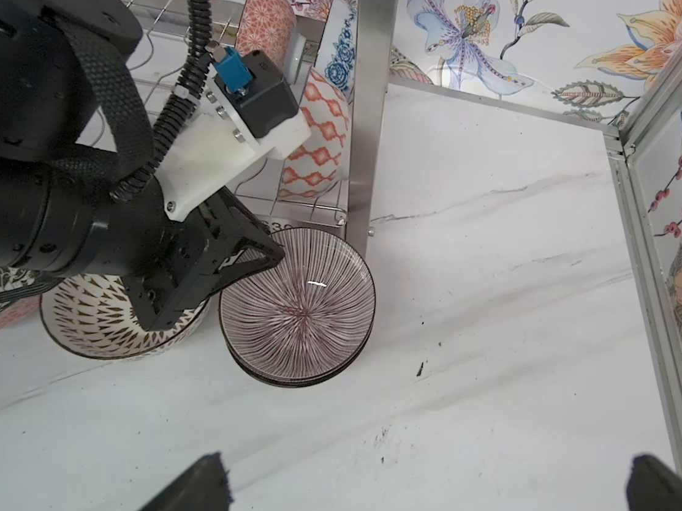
<question>Depth of the point at (546, 75) from the viewer (cm)?</question>
<answer>55.0 cm.</answer>
<question>Range to the point at (479, 117) (cm)?</question>
<answer>53.6 cm.</answer>
<question>What's the extra depth of the point at (526, 341) beyond the point at (355, 484) (cm)?</question>
<answer>5.2 cm.</answer>
<question>how far the point at (383, 481) from the point at (526, 341)
In cm, please.</question>
<answer>17.9 cm.</answer>
<question>which is nearer, the point at (184, 342) or the point at (383, 481)</question>
<answer>The point at (383, 481).</answer>
<question>what is distance between the point at (538, 344) and the point at (355, 484)
In cm, please.</question>
<answer>20.6 cm.</answer>
<question>Estimate the camera's range to the point at (538, 344). In cm, please.</question>
<answer>37.8 cm.</answer>
